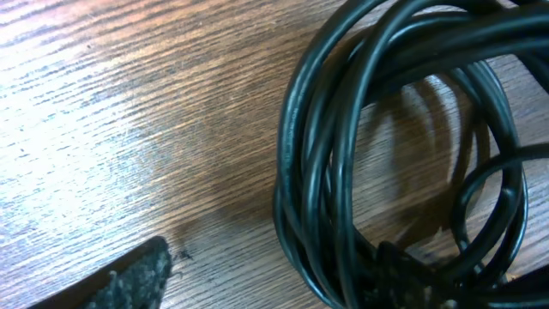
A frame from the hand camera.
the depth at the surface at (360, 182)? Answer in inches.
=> It's roughly 4.5 inches from the lens.
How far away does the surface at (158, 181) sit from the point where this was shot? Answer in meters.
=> I'd estimate 0.100 meters.
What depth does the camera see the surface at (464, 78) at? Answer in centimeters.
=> Roughly 10.8 centimeters from the viewpoint.
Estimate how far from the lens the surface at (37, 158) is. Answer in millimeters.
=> I'd say 92 millimeters.
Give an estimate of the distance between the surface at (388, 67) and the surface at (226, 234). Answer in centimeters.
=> 8.1 centimeters or so.
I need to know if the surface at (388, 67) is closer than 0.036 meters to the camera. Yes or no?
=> No
